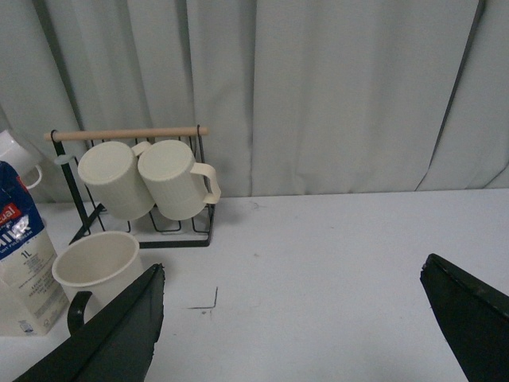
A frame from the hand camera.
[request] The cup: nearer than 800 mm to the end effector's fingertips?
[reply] Yes
